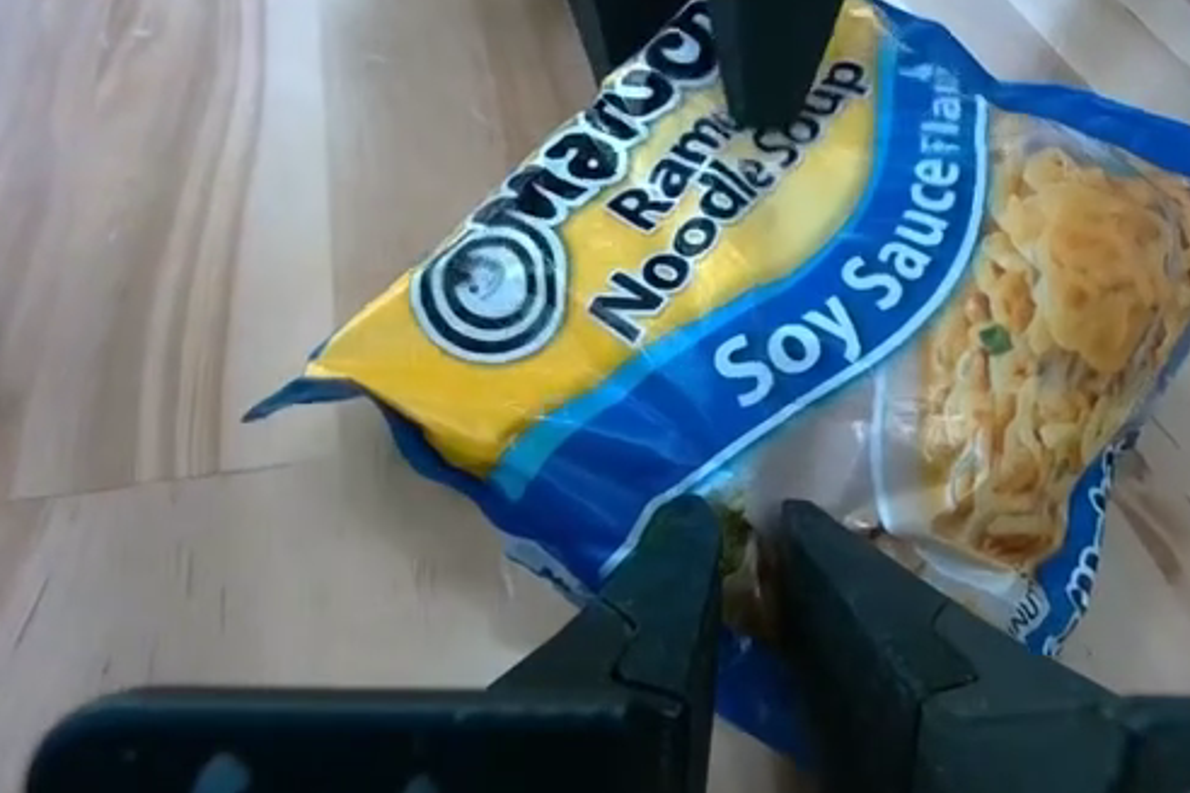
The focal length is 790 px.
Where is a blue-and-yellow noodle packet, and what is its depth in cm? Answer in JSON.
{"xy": [850, 310], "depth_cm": 10.7}
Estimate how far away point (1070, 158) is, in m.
0.12
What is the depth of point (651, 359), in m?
0.10
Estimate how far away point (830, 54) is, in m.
0.12
